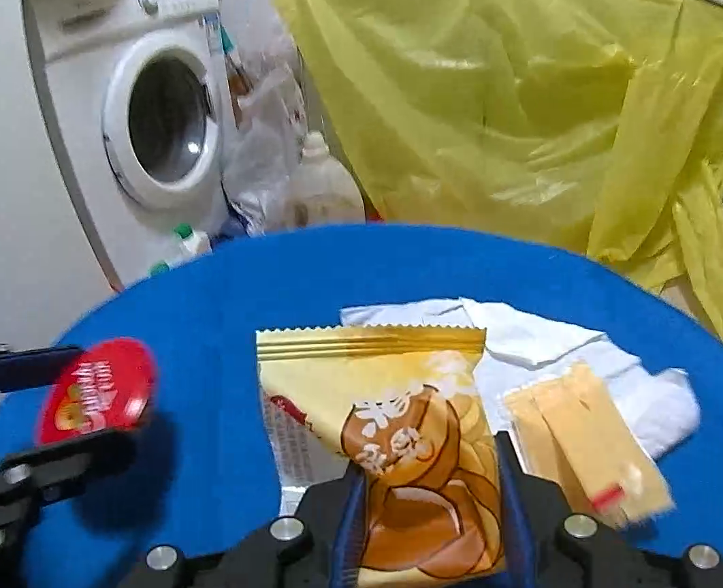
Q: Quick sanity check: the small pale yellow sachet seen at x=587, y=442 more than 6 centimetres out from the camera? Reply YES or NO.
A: YES
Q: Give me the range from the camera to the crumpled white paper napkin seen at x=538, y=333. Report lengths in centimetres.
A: About 19.1 centimetres
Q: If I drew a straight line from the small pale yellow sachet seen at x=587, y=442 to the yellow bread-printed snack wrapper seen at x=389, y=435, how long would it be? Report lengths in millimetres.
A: About 71 millimetres
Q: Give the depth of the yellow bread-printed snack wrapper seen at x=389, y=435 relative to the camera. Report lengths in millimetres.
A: About 98 millimetres
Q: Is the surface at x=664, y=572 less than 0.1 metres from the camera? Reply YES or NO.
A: YES
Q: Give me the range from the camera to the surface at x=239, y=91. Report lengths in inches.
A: About 40.8 inches
